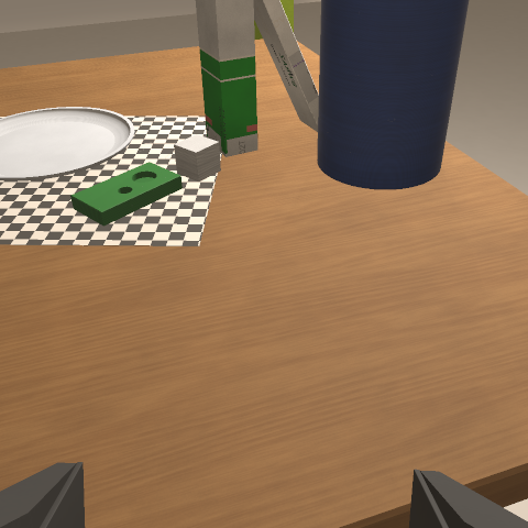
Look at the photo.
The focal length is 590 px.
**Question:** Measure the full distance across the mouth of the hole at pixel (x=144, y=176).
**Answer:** Roughly 0.02 m.

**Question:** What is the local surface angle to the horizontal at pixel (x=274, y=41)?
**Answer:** Roughly 66 degrees.

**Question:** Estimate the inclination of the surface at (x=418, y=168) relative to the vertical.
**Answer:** Roughly 0 degrees.

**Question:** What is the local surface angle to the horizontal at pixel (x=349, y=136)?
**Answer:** Roughly 90 degrees.

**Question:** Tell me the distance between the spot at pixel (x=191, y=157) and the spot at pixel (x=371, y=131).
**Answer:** Roughly 0.15 m.

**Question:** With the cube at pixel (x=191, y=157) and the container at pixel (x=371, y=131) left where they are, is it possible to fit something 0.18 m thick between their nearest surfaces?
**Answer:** Nope.

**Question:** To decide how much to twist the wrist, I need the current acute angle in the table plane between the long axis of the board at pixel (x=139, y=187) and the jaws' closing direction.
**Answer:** Roughly 48 degrees.

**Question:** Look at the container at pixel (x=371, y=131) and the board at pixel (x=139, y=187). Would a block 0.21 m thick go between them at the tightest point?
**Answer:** Nope.

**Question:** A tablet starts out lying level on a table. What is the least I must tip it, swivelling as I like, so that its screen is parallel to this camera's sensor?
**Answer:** Roughly 55 degrees.

